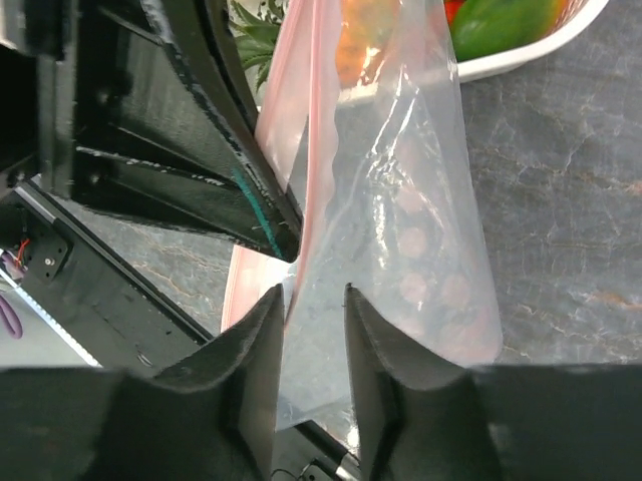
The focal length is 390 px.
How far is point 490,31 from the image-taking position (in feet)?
1.017

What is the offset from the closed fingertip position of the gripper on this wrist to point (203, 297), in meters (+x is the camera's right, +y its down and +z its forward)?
(-0.136, 0.046, 0.316)

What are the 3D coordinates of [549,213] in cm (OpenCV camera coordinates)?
(21.0, -2.5, 35.6)

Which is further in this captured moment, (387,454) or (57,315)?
(57,315)

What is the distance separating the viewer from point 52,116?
107mm

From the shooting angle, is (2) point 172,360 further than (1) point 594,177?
Yes

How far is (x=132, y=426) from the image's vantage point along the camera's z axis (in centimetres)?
3.5

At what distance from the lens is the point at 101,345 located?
0.508 metres

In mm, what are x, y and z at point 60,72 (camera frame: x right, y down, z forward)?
(-66, -43, 99)

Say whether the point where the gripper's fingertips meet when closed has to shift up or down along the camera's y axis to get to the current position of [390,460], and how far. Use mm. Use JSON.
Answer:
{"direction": "down", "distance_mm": 17}

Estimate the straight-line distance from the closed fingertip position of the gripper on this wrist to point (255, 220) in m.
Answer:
0.036

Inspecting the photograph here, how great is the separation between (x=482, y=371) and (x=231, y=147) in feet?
0.343

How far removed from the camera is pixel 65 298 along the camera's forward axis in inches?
20.72

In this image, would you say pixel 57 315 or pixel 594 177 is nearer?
pixel 594 177

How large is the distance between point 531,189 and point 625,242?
0.291 feet

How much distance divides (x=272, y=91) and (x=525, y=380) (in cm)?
11.2

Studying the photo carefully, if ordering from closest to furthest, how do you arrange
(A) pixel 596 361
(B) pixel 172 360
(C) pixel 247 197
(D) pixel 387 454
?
(D) pixel 387 454 < (C) pixel 247 197 < (A) pixel 596 361 < (B) pixel 172 360

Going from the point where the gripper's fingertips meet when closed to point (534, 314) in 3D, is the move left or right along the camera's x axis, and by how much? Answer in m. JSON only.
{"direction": "right", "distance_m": 0.201}

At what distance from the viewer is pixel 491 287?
1.214 feet

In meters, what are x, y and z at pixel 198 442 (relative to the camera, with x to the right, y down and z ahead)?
(-0.016, 0.027, 0.052)

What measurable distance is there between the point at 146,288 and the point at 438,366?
47.9 centimetres

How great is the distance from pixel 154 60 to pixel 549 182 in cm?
35.6

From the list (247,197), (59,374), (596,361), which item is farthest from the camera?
(596,361)

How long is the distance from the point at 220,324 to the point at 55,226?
11.15 inches

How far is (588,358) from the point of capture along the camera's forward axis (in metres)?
0.347

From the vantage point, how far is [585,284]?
0.347 meters

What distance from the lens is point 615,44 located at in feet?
1.115
